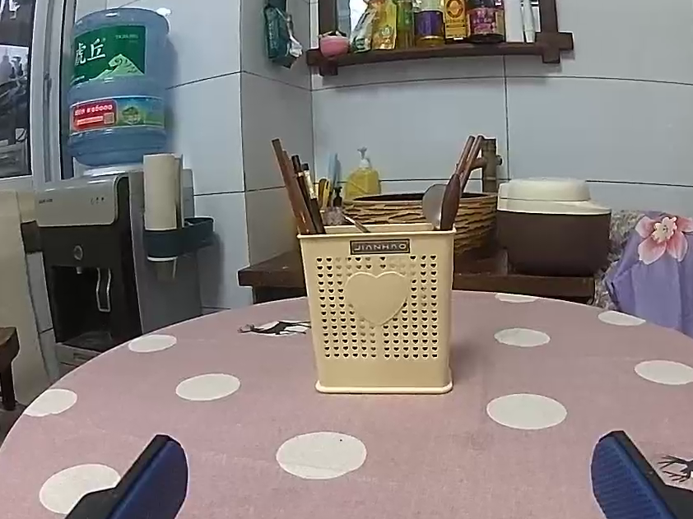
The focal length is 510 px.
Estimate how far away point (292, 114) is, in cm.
137.4
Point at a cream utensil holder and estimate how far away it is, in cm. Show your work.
Location: (381, 287)
Opposite edges: (376, 226), (376, 392)
Apparent size = 392 - 226 = 166 px
Real size: about 16.0 cm
Depth = focal length * real size / apparent size = 510 * 16.0 / 166 = 49.2 cm
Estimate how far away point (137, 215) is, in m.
1.00
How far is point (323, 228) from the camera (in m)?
0.50
